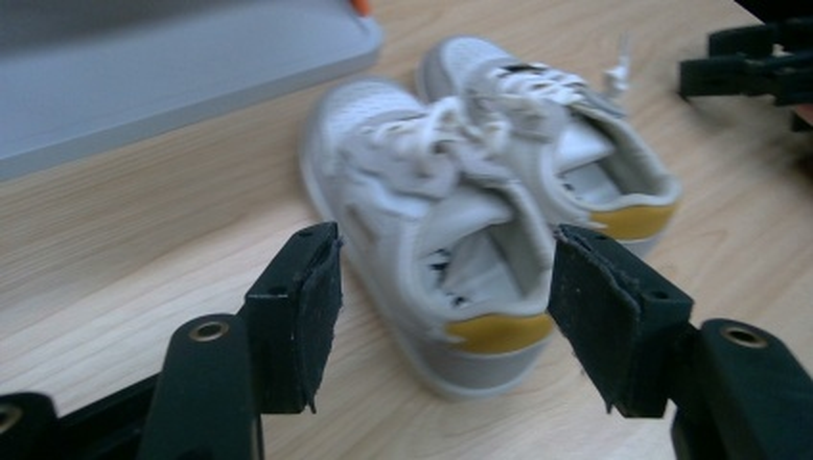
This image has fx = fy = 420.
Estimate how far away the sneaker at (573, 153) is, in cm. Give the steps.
Actual size ≈ 14.4 cm
Endpoints: (454, 36), (658, 236)
Apparent size = √((658 - 454)² + (236 - 36)²) = 286 px
Depth = focal length × actual size / apparent size = 420 × 14.4 / 286 = 21.1 cm
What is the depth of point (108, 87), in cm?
21.0
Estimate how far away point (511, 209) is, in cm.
15.7
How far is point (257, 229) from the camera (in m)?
0.197
